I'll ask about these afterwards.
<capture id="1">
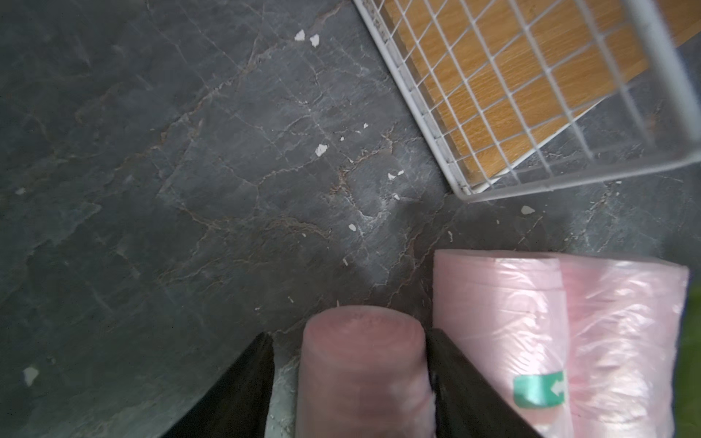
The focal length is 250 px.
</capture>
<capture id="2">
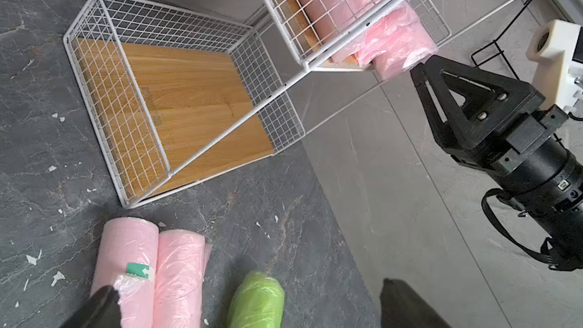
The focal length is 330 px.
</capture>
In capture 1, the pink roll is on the right.
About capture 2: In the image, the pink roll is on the left.
